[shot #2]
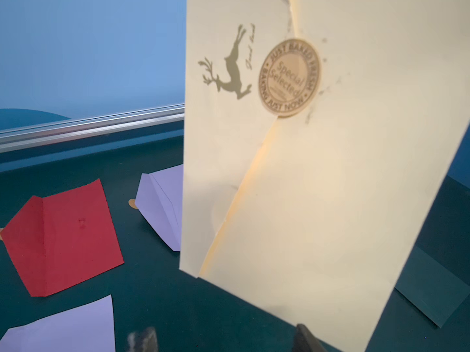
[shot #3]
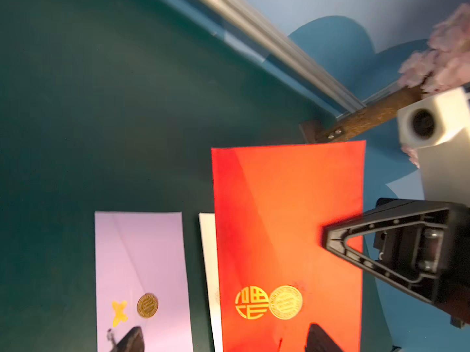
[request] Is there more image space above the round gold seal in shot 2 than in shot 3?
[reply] No.
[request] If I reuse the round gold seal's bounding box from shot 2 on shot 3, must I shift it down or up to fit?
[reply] Down.
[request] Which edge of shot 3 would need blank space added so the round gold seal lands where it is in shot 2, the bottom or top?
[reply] Bottom.
